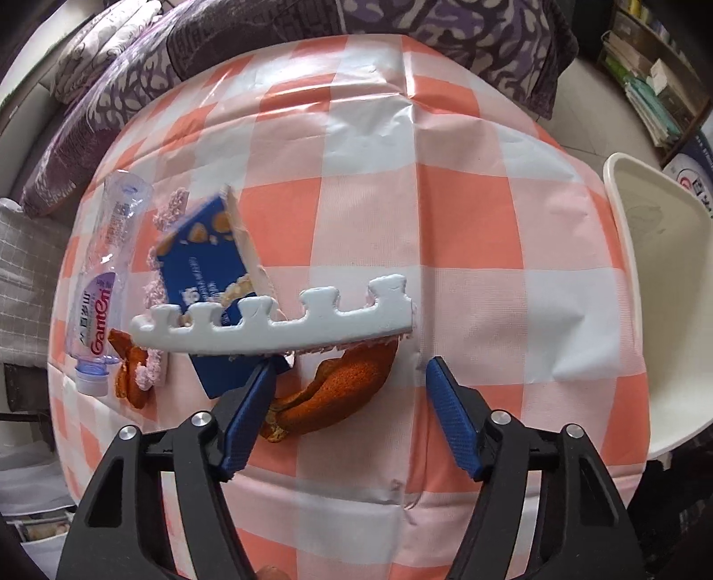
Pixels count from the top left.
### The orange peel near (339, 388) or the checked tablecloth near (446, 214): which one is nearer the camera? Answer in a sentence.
That would be the orange peel.

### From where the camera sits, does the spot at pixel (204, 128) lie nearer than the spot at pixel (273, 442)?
No

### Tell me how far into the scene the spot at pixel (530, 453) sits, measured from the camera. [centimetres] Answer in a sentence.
The camera is 6.1cm from the spot at pixel (530, 453).

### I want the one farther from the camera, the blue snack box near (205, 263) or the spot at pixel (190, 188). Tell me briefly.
Looks like the spot at pixel (190, 188).

